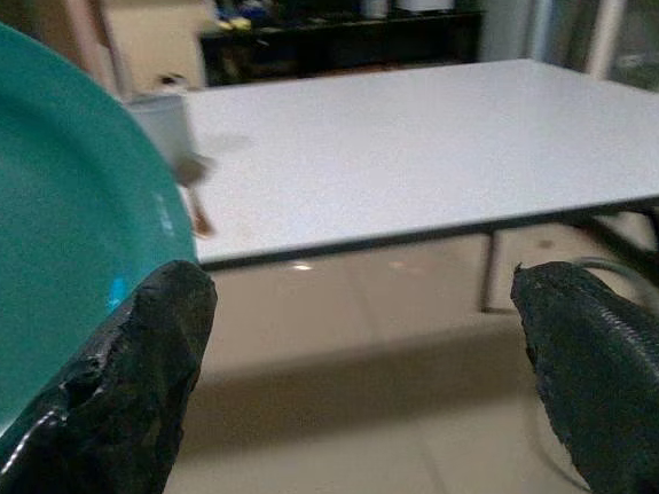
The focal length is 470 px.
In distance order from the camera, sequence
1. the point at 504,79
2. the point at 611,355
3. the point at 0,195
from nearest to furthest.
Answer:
the point at 611,355
the point at 0,195
the point at 504,79

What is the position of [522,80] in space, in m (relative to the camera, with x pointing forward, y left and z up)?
(0.849, -0.356, 0.307)

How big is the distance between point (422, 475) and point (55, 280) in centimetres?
83.9

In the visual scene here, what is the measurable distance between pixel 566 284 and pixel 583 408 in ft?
0.071

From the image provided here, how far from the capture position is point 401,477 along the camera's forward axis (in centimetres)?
86.3

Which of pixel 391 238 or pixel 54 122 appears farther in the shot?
pixel 391 238

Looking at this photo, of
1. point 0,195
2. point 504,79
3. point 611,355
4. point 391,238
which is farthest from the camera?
point 504,79

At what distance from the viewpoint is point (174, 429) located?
0.251 ft

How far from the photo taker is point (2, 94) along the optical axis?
0.186 metres

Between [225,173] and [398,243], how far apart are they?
238 millimetres

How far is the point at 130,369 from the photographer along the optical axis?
0.065m

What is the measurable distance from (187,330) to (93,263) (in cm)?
14.4

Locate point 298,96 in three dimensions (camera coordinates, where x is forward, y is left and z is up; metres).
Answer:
(0.841, 0.056, 0.273)

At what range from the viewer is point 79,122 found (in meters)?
0.201

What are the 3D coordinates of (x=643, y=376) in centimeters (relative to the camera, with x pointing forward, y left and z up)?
(6.3, -4.3, -1.8)

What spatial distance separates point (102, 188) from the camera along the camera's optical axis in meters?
0.210

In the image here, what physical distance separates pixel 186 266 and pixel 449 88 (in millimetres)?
830

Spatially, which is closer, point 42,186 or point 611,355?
point 611,355

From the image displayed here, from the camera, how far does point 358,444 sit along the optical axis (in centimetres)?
90.6

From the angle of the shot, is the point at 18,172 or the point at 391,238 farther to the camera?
the point at 391,238

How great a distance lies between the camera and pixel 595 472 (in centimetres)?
7.3

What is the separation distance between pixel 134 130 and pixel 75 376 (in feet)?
0.576

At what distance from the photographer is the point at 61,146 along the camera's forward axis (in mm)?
200
